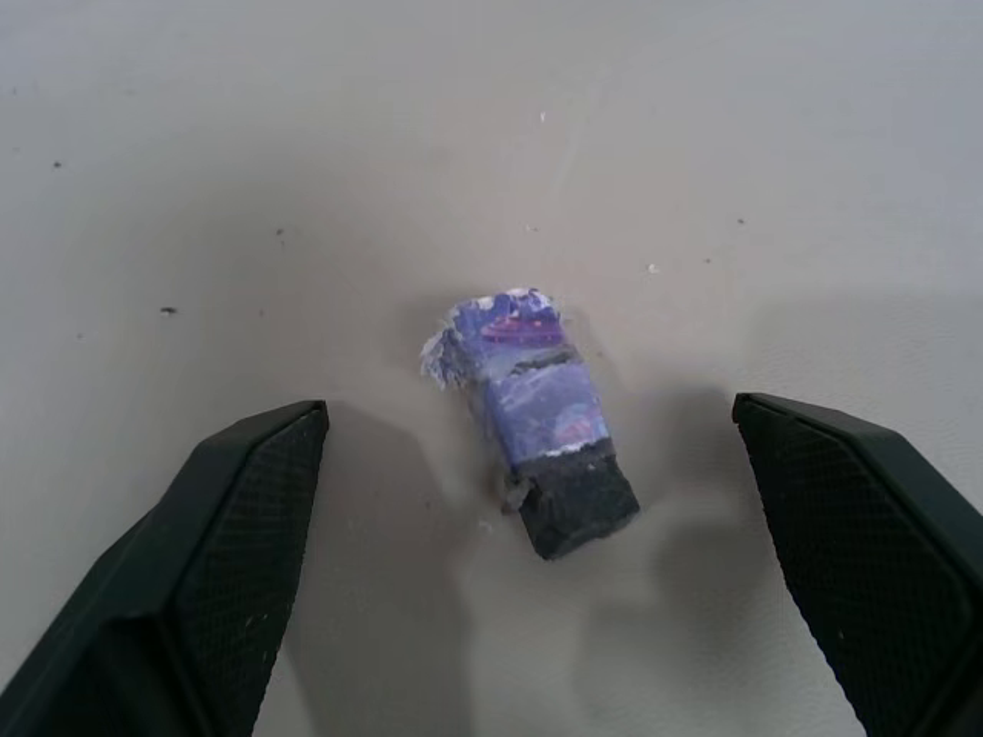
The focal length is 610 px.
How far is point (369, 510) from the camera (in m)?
0.102
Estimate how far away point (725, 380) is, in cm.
11.3
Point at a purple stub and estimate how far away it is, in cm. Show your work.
Pixel: (503, 349)
Edges: (471, 403), (575, 349)
Apparent size = √((575 - 471)² + (403 - 349)²) = 117 px
Real size ≈ 1.9 cm
Depth = focal length · real size / apparent size = 610 · 1.9 / 117 = 9.9 cm
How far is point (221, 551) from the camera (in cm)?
6.3
